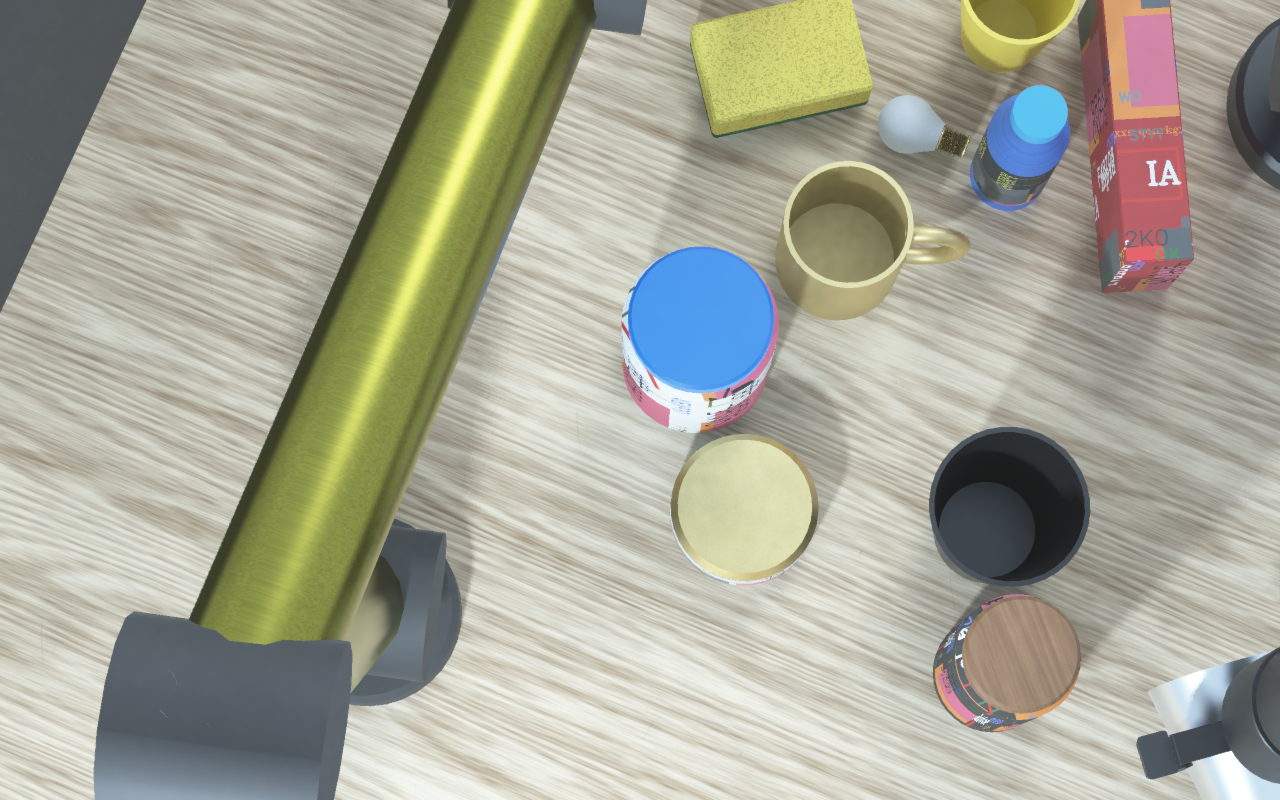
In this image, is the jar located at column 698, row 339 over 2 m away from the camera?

No

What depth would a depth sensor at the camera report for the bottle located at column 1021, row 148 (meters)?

1.70 m

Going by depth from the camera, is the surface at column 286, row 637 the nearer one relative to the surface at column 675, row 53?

Yes

